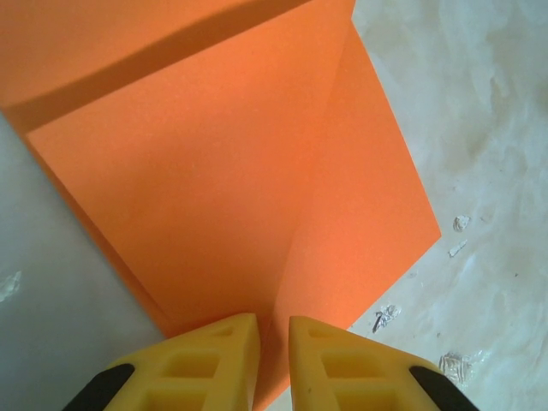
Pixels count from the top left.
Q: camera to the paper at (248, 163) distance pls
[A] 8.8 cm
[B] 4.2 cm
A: [A] 8.8 cm
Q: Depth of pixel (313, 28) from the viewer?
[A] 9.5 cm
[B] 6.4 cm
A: [A] 9.5 cm
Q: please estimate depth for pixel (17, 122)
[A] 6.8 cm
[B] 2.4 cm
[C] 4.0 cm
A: [A] 6.8 cm
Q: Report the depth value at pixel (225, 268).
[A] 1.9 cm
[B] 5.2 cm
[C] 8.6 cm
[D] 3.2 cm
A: [C] 8.6 cm
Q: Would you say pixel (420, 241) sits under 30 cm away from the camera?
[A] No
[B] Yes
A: [B] Yes
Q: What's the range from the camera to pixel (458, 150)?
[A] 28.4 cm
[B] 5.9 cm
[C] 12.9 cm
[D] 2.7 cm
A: [C] 12.9 cm
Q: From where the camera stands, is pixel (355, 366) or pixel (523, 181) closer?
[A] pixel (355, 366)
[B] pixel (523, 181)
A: [A] pixel (355, 366)
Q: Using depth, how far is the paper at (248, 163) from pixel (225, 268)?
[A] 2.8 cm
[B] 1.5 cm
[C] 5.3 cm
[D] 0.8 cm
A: [A] 2.8 cm
